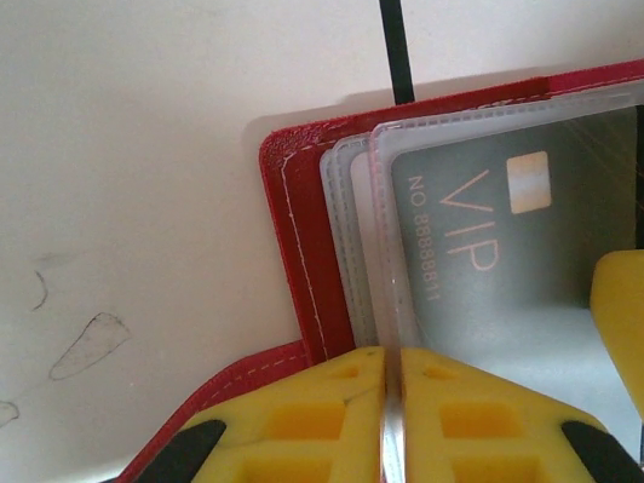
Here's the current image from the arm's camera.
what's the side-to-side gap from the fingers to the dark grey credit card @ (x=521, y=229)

Right 2.5 centimeters

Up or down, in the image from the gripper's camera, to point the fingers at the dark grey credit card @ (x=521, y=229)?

Up

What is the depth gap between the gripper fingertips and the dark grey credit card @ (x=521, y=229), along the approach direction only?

Approximately 1.2 centimeters

